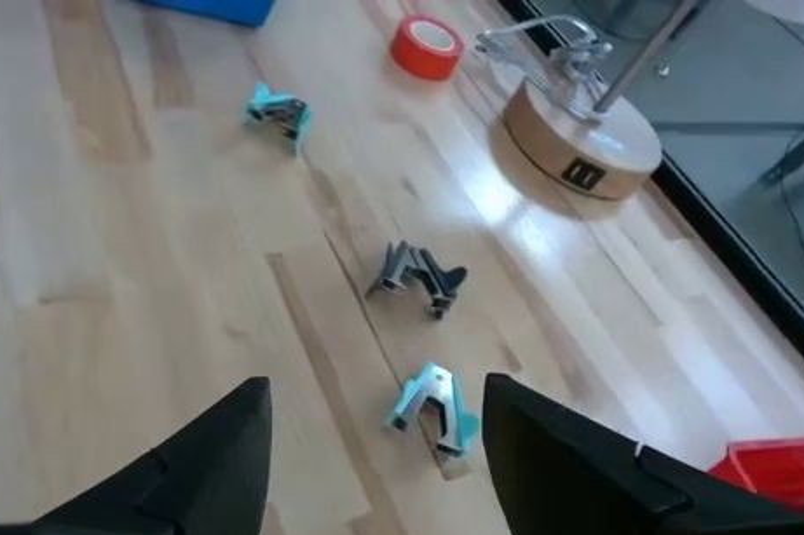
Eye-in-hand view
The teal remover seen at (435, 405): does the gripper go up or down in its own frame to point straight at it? down
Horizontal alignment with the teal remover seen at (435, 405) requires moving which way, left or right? right
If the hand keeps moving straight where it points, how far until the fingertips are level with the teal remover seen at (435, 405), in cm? 16
